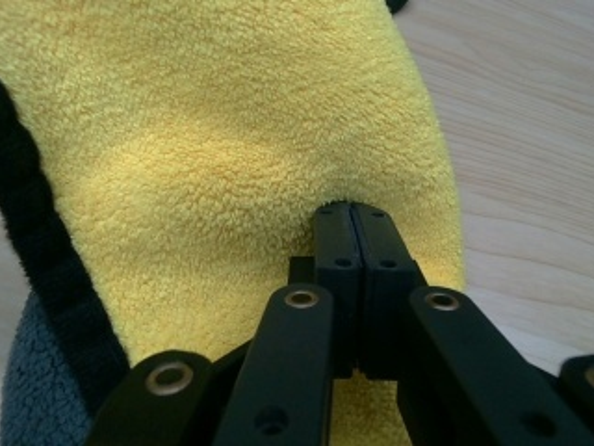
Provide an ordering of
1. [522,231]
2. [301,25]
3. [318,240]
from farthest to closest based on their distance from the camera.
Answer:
[522,231]
[301,25]
[318,240]

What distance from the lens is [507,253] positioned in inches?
5.52

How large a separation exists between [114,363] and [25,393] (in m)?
0.018

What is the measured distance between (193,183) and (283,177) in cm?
2.3

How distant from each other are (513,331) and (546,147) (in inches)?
3.51

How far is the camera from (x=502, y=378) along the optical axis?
0.051 m

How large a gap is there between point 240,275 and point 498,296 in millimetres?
87

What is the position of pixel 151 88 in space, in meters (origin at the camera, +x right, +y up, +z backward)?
(-0.037, 0.034, -0.104)

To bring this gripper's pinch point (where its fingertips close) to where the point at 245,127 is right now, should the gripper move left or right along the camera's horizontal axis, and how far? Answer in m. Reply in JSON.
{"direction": "left", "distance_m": 0.027}

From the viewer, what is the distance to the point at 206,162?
10.4 centimetres

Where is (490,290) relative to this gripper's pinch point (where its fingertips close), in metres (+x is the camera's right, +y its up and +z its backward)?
(0.051, -0.016, -0.021)

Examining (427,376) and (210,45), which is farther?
(210,45)

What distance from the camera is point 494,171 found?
15.9 centimetres

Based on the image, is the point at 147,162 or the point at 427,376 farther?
the point at 147,162

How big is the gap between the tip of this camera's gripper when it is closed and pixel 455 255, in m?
0.033

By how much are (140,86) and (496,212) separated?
127mm

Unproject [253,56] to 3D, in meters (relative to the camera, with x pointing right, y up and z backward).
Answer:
(-0.011, 0.044, -0.106)

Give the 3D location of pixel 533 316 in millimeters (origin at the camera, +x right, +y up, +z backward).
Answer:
(78, -31, -129)

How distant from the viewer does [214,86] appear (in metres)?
0.107

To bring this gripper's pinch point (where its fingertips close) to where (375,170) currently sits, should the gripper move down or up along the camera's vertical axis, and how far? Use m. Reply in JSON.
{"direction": "up", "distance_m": 0.021}

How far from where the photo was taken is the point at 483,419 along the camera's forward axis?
0.148 feet

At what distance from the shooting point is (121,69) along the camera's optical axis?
0.335 feet

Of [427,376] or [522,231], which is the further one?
[522,231]

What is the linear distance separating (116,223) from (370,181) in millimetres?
66

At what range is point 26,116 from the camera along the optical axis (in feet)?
0.325

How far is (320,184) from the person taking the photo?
110mm

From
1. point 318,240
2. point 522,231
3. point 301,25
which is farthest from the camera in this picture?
point 522,231
